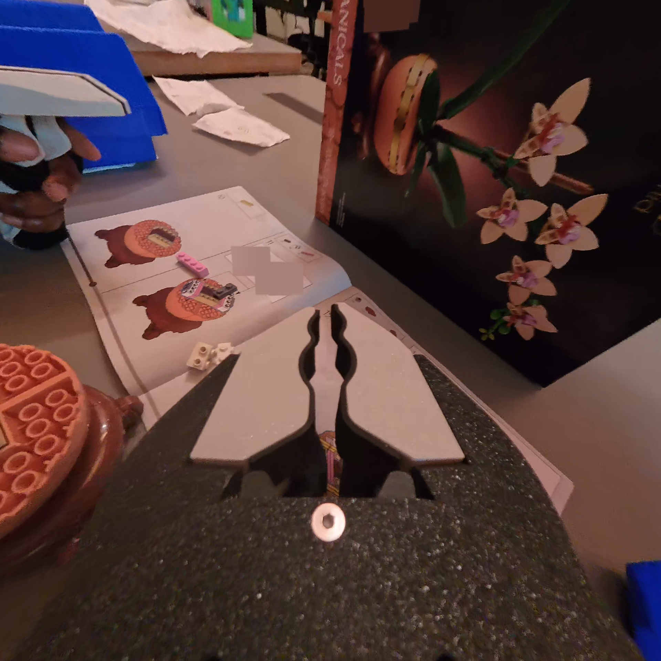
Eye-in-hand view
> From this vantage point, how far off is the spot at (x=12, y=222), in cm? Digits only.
20.0
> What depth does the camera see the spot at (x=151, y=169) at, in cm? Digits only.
32.0
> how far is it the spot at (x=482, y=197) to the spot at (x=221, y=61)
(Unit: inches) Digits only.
26.2
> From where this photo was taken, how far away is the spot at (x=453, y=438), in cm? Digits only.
6.8
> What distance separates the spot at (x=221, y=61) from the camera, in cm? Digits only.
54.9
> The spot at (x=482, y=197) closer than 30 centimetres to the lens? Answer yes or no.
yes
